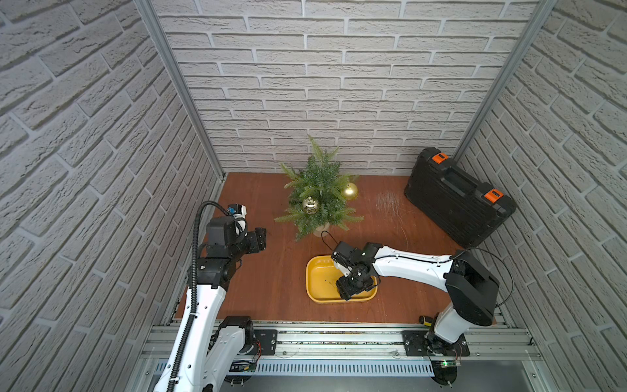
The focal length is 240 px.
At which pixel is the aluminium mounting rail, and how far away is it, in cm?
(523, 342), 78.7 cm
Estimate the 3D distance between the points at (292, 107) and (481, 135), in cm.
81.0
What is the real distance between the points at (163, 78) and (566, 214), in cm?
131.1
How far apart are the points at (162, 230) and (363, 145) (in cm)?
89.5
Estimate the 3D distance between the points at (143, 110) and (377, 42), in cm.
77.7
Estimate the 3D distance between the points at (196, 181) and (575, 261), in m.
1.31
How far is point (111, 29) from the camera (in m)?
0.61
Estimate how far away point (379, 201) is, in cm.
113.4
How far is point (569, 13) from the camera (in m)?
0.65
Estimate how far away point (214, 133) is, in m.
1.08
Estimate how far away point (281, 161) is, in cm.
121.0
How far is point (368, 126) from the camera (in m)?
1.06
